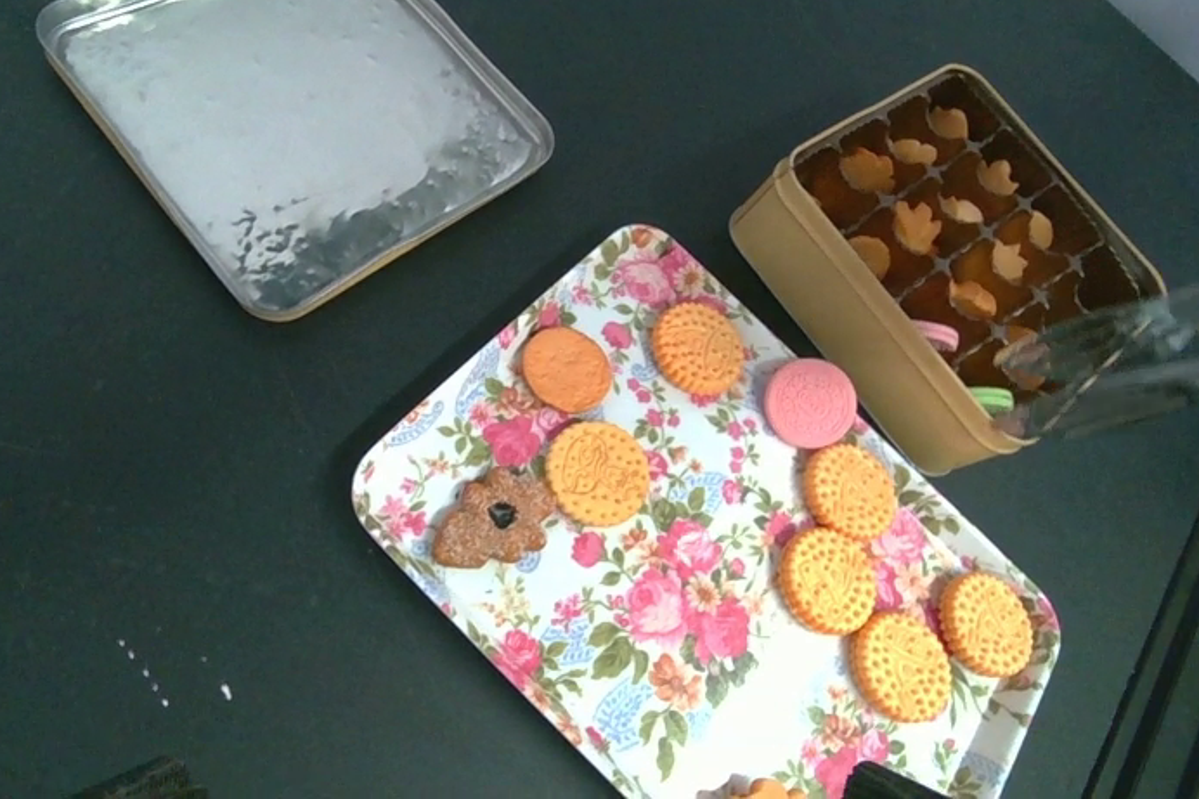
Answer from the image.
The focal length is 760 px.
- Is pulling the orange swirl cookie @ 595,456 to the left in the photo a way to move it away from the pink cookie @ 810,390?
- yes
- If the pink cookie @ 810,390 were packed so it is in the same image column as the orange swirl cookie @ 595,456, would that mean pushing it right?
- no
